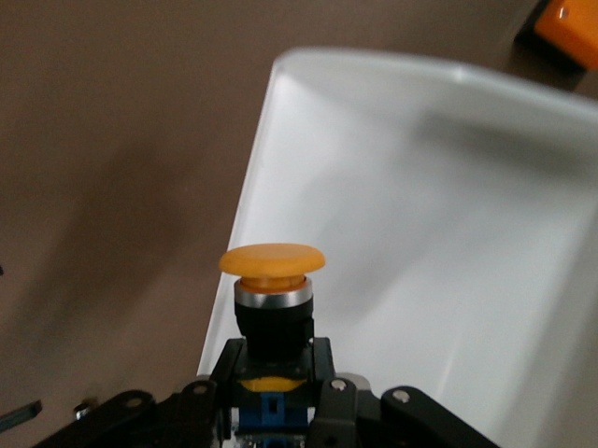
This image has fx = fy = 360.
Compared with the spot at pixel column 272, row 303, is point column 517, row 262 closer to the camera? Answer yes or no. no
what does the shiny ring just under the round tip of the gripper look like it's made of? it looks like metal.
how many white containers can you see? there's just one white container.
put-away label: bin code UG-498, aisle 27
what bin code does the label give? UG-498
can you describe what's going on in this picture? a black gripper with a round orange tip sticks up from the bottom, in front of a shallow white tray on a brown surface. part of an orange and black object shows in the top right corner, and there are soft shadows across the scene.
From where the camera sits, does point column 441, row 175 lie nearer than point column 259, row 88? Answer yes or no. yes
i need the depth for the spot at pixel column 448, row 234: Estimated at 9.9 inches.
